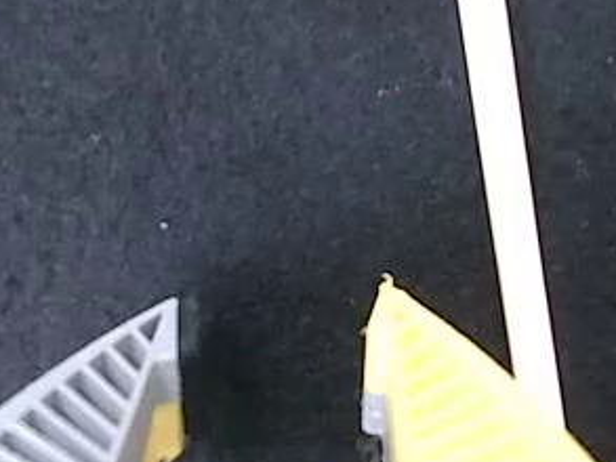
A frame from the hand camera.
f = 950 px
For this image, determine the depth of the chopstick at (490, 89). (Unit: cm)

~12.1 centimetres

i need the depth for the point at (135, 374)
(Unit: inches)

~4.2 inches

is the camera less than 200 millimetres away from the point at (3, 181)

yep

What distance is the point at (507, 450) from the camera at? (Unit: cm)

~9.1 centimetres

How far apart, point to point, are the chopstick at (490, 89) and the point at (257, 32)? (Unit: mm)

~30 millimetres

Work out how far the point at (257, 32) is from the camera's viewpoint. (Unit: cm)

~12.1 centimetres

